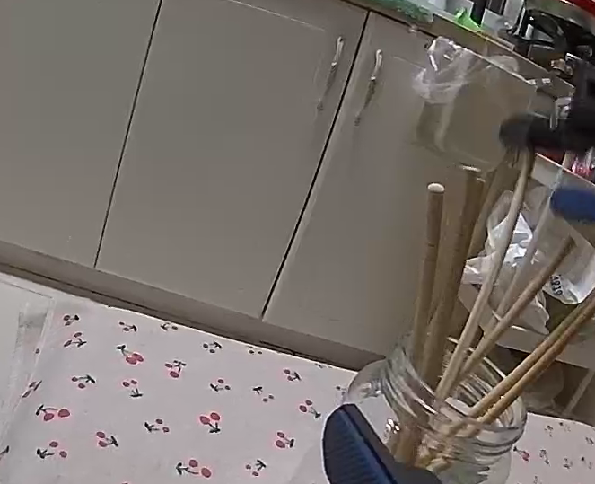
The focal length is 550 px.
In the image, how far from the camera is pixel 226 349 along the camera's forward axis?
37.6 cm

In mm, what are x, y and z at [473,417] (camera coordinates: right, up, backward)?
(74, -67, -207)

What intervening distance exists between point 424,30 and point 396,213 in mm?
358

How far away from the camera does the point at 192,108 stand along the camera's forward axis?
100.1cm

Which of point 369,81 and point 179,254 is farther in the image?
point 179,254

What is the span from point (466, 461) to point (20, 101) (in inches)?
40.49

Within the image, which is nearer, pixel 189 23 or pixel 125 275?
pixel 189 23

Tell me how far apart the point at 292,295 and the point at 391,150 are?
36.5 cm

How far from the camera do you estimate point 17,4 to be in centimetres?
87.9

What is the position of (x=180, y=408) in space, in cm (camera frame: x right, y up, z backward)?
(-6.4, -9.6, -30.4)

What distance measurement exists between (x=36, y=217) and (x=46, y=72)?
30.9 centimetres

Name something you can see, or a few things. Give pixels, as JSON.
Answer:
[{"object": "clear glass jar", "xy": [480, 465]}]

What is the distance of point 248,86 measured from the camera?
0.994 m

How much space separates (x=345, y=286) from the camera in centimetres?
115.9

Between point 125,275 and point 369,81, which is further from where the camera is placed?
point 125,275

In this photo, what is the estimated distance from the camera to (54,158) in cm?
100.8

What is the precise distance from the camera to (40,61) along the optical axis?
36.55 inches

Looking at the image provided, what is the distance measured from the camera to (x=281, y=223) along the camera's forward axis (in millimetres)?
1101
